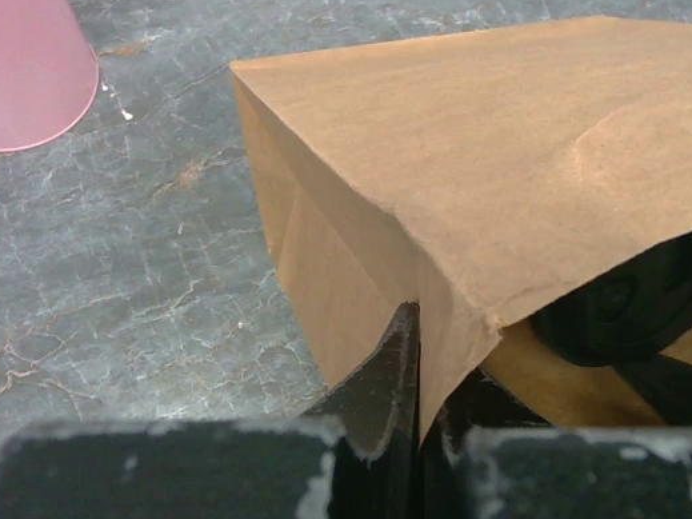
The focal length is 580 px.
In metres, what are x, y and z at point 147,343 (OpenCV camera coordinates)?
(-0.116, 0.049, 0.362)

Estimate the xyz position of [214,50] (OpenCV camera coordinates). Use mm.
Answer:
(-91, -147, 417)

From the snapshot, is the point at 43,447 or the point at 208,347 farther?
the point at 208,347

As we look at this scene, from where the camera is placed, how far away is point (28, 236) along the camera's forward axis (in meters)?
0.370

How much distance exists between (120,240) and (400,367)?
313 mm

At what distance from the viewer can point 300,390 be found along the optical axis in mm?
364

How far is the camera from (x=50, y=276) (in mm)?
366

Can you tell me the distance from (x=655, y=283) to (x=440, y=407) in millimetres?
136

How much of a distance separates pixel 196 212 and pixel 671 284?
290mm

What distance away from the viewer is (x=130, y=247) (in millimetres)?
375

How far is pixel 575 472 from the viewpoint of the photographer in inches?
1.21

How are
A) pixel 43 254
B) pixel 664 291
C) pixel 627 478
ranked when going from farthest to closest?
pixel 43 254
pixel 664 291
pixel 627 478

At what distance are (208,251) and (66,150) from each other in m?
0.109

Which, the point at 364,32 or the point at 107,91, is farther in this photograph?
the point at 364,32

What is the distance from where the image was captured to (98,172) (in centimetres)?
38.5

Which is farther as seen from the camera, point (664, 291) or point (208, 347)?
point (208, 347)

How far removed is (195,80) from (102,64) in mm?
59

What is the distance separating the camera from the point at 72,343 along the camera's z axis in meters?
0.358

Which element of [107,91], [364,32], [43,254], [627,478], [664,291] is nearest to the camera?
[627,478]

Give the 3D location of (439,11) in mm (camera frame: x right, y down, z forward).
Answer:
(75, -198, 449)

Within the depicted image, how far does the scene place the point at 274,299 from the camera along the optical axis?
1.237ft

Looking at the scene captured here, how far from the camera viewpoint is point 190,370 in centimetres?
36.1

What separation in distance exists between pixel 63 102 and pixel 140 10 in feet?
0.315
